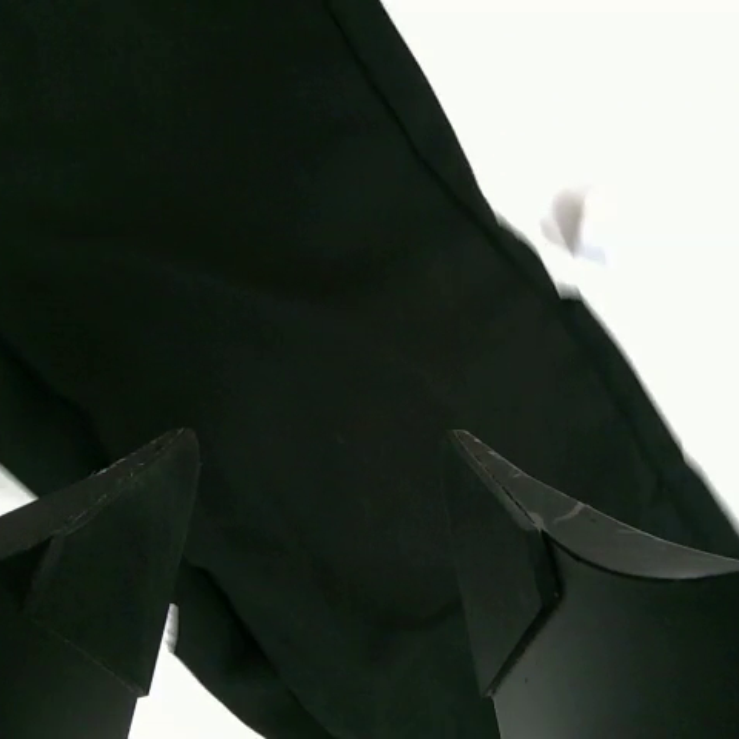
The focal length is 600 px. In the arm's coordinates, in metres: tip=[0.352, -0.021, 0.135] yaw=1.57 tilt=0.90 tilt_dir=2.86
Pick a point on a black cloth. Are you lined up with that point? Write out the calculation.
Black cloth: at (150, 216)
Where the gripper would land if it went straight down: (248, 408)
Gap right in the image ≈ -0.039 m
Gap up in the image ≈ 0.080 m
Image right, in the arm's axes = (cos(yaw), sin(yaw)) = (cos(1.57), sin(1.57)) = (0.001, 1.000)
Image up, in the arm's axes = (-sin(yaw), cos(yaw)) = (-1.000, 0.001)
Move = gap right · image right + gap up · image up = -0.039 · (0.001, 1.000) + 0.080 · (-1.000, 0.001) = (-0.080, -0.039) m
Target = tip + move = (0.352, -0.021) + (-0.080, -0.039) = (0.272, -0.060) m
Length of the move = √((-0.080)² + (-0.039)²) = 0.089 m
Lined up (within 0.02 m)? 0.089 ≥ 0.02, so no
